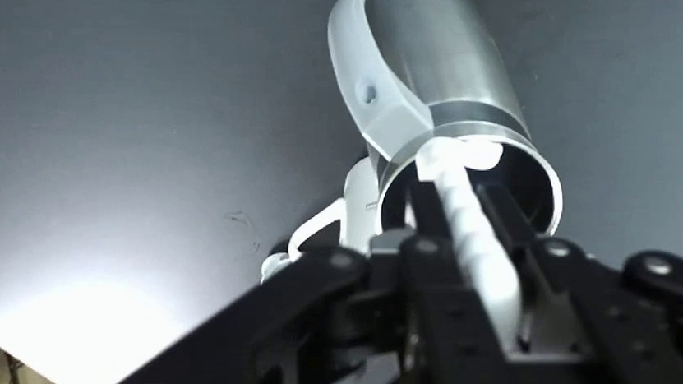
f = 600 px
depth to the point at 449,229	6 in
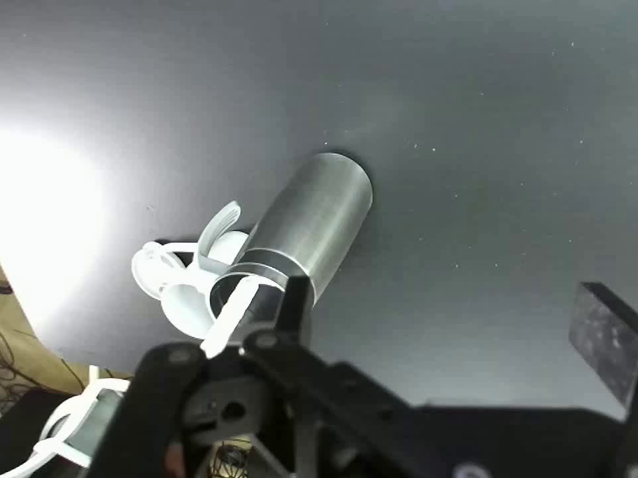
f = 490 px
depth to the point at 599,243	20 in
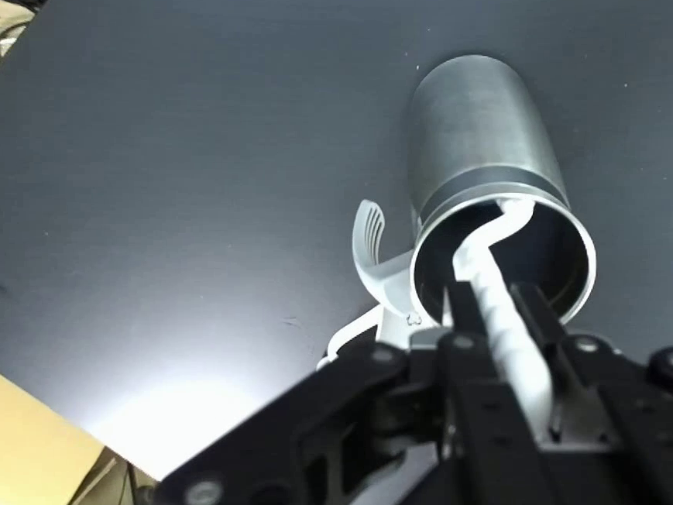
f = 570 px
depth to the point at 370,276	12 in
